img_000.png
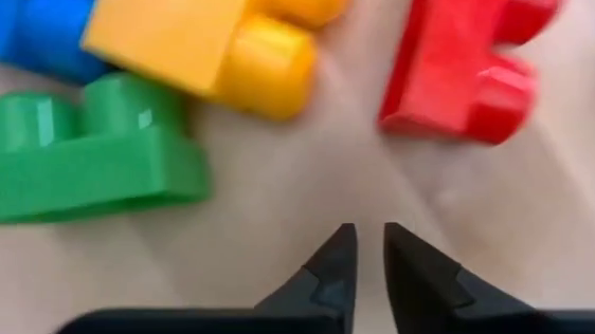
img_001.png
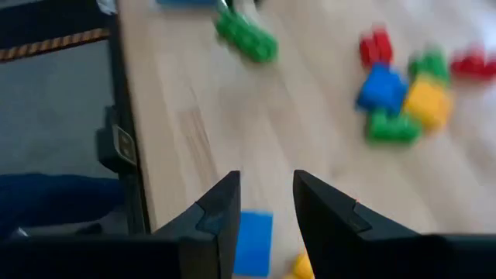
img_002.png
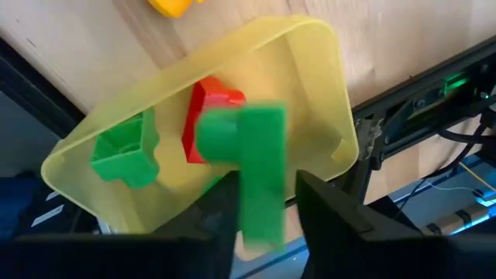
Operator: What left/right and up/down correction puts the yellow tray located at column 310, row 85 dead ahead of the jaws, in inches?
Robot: right by 1.7 inches / up by 0.9 inches
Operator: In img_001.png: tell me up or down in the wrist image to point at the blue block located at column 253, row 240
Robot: down
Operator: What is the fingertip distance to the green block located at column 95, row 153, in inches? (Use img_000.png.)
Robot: 3.3 inches
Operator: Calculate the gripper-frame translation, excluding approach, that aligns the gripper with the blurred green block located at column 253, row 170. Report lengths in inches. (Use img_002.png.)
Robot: left by 0.3 inches / up by 0.3 inches
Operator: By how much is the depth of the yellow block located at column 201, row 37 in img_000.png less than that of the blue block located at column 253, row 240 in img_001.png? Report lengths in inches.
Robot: 7.1 inches
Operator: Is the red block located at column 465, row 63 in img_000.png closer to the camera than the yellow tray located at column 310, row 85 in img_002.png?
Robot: yes
